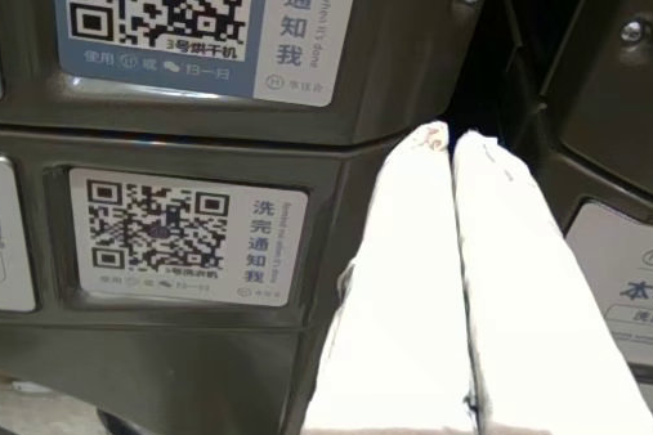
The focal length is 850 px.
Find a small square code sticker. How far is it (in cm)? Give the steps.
Location: (180, 240)
Opposite edges: (75, 230), (299, 251)
Apparent size = √((299 − 75)² + (251 − 230)²) = 225 px
Physical size ≈ 9.9 cm
Distance = focal length × physical size / apparent size = 850 × 9.9 / 225 = 37.4 cm
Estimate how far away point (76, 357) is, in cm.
44.4
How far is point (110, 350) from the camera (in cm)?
44.2
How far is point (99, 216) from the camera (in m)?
0.37
